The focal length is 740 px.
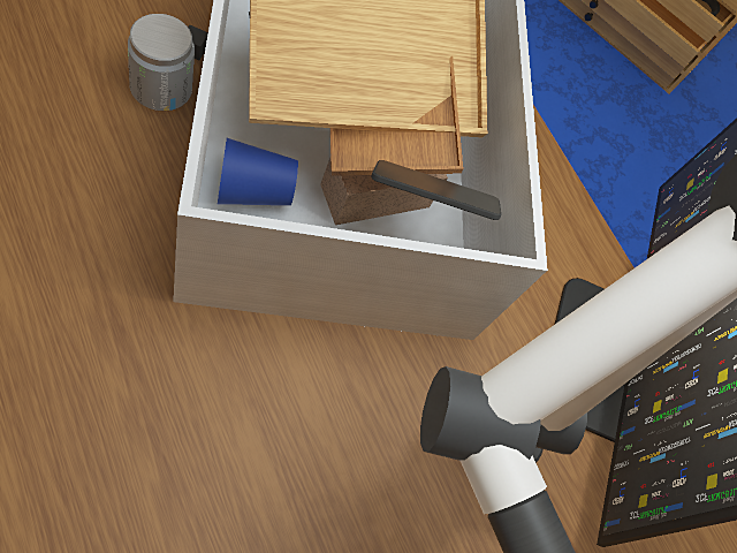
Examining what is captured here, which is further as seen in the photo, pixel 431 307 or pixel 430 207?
pixel 430 207

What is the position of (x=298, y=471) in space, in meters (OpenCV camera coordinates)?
(-0.082, 0.231, 0.878)

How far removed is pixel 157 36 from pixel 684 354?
2.488 feet

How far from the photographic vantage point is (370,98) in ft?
3.05

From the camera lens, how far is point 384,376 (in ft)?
3.14

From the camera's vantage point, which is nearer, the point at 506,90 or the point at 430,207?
the point at 506,90

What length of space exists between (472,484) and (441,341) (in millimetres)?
402

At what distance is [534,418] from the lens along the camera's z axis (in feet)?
1.94

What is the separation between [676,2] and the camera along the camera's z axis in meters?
2.22

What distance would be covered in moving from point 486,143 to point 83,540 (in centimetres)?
70.5

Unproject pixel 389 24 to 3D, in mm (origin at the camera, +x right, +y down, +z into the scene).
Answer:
(27, -321, 946)

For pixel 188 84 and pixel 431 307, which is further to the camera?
pixel 188 84

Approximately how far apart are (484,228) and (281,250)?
0.32 m

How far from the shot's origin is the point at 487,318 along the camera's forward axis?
94.5cm

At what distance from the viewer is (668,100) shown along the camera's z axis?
8.177ft

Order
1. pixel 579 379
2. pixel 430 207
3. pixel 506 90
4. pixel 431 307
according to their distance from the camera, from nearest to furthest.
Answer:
1. pixel 579 379
2. pixel 431 307
3. pixel 506 90
4. pixel 430 207

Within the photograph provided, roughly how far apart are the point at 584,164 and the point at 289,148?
1442mm

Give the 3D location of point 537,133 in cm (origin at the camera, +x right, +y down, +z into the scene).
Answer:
(27.4, -23.3, 120.5)

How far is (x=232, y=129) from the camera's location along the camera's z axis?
1.06 m

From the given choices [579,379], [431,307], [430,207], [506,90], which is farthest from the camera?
[430,207]

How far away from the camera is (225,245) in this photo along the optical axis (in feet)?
2.60

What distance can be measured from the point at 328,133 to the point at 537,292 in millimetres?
383

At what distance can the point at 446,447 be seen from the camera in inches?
23.32
